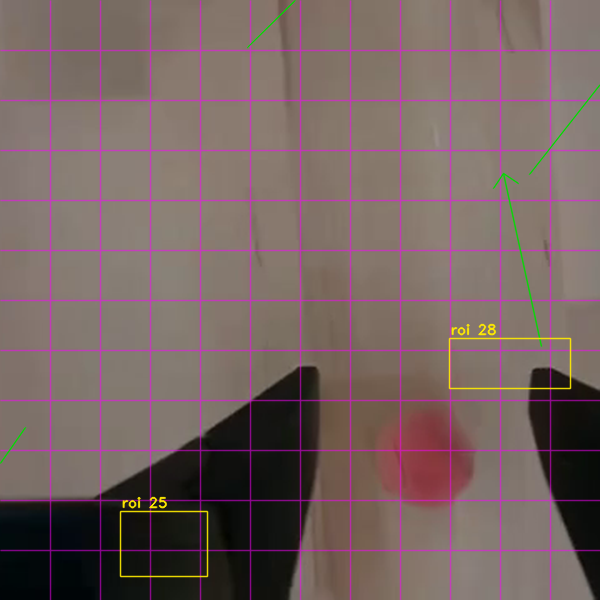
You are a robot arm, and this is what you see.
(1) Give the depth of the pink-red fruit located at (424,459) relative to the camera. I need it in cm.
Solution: The camera is 17.2 centimeters from the pink-red fruit located at (424,459).
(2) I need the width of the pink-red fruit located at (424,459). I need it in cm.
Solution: That'd be about 3.2 centimeters.
